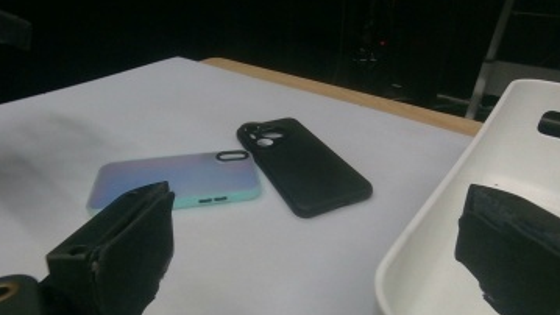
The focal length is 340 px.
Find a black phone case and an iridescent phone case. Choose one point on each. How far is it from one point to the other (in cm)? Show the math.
Black phone case: at (303, 164), depth ≈ 32.5 cm
Iridescent phone case: at (177, 180), depth ≈ 31.0 cm
Difference across the image ≈ 11.7 cm
Depth difference = 32.5 - 31.0 = 1.5 cm
Straight-line distance = √(difference across the image² + depth difference²) = √(11.7² + 1.5²) = 11.8 cm
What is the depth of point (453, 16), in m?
1.445
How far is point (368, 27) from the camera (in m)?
1.912
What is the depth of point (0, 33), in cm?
28.7
